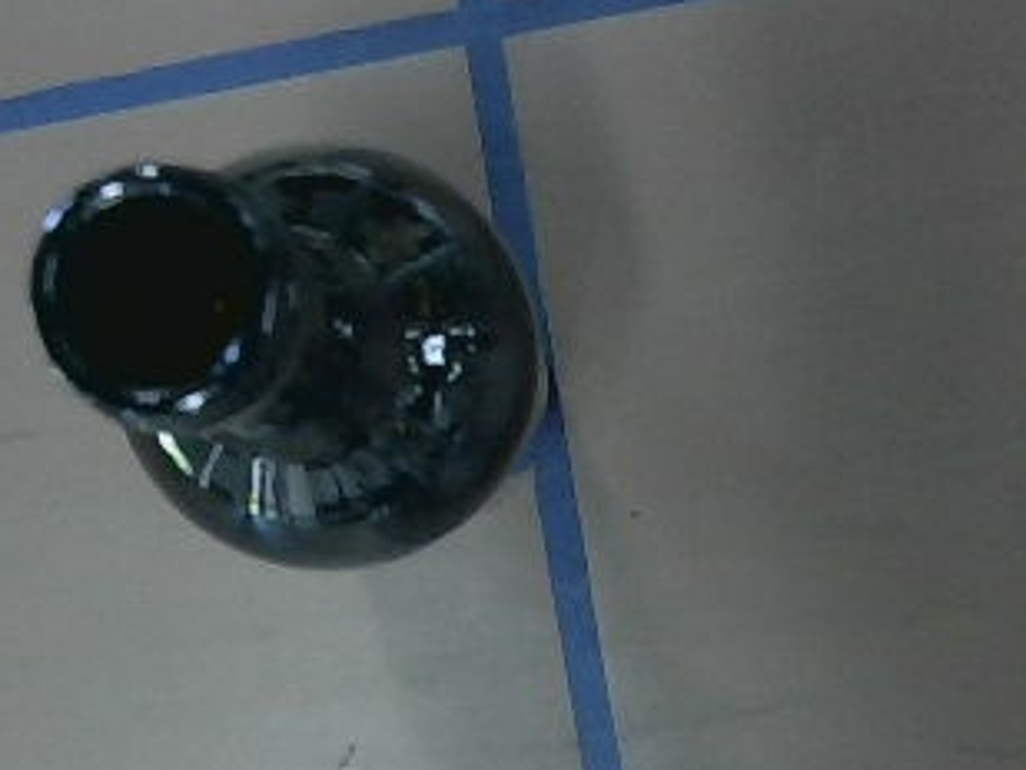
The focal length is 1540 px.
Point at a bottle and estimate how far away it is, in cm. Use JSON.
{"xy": [297, 323], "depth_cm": 16.7}
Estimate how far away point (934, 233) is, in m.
0.398
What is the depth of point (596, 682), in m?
0.407
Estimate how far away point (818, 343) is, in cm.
40.0
